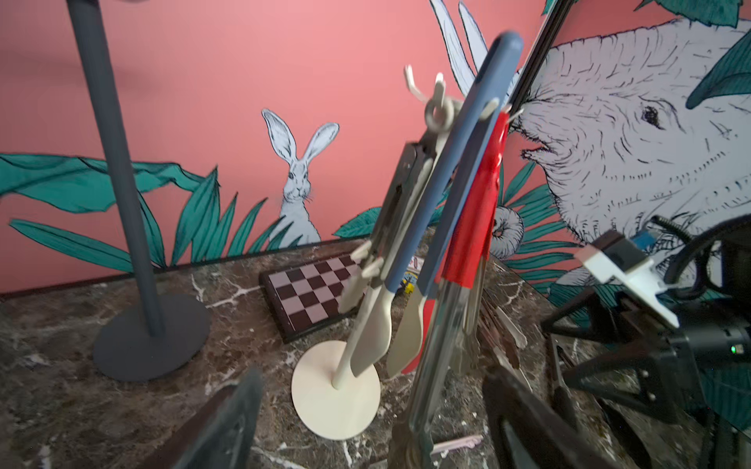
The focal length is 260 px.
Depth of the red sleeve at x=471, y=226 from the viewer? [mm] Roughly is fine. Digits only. 192
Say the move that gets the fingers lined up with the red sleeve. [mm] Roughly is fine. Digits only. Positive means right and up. [+75, +2]
